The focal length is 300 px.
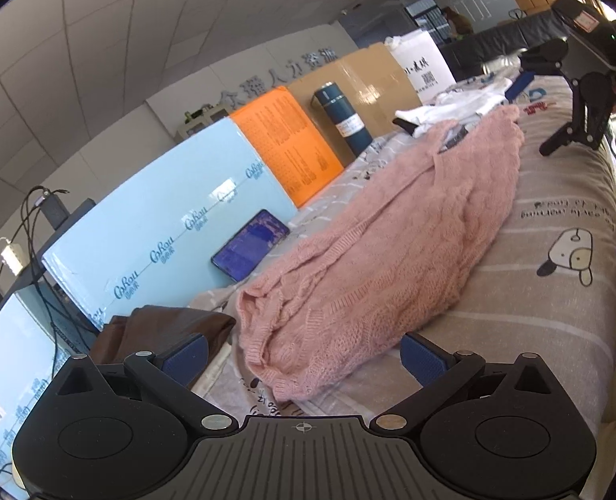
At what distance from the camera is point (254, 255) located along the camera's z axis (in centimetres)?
53.5

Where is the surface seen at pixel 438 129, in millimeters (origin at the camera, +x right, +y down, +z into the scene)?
(242, -227, 486)

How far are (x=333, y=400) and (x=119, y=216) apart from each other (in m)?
0.428

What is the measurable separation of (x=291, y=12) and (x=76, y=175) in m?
3.959

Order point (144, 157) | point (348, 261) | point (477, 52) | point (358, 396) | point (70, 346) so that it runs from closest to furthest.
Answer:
point (358, 396), point (348, 261), point (70, 346), point (477, 52), point (144, 157)

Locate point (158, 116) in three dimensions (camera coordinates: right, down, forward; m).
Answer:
(-2.088, -1.910, 3.510)

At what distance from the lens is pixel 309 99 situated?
0.704 m

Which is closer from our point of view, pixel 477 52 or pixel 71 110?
pixel 477 52

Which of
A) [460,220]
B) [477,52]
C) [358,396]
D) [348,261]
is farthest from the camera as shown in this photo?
[477,52]

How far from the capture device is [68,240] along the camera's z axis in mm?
350

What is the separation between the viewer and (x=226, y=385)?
0.871ft

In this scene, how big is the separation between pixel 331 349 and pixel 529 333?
122mm

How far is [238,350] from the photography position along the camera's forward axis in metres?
0.300

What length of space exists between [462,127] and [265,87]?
4698 millimetres

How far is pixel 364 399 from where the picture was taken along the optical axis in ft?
0.545

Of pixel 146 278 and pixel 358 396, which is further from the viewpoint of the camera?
pixel 146 278

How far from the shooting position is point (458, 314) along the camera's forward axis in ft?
0.579

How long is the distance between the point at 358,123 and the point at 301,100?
6.22 inches

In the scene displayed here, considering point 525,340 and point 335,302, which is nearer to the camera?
point 525,340

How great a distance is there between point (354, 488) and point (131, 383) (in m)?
0.074

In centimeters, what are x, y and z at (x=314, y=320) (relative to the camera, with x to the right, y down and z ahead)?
(0.5, 6.1, 25.0)

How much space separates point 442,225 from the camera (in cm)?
22.8

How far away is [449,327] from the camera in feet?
0.566
